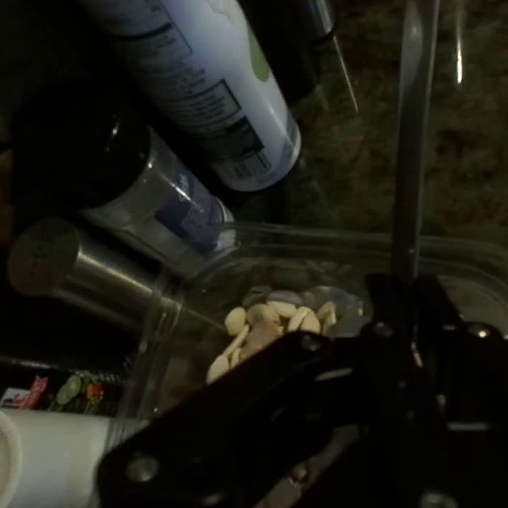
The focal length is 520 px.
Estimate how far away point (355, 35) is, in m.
0.296
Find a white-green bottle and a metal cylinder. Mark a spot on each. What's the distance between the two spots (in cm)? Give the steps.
White-green bottle: at (183, 39), depth ≈ 18.1 cm
Metal cylinder: at (63, 267), depth ≈ 19.0 cm
Difference in the image plane ≈ 9.2 cm
Depth difference = 19.0 − 18.1 = 0.9 cm
Total distance = √(difference in the image plane² + depth difference²) = √(9.2² + 0.9²) = 9.2 cm
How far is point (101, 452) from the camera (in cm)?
18.8
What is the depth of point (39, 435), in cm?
16.7
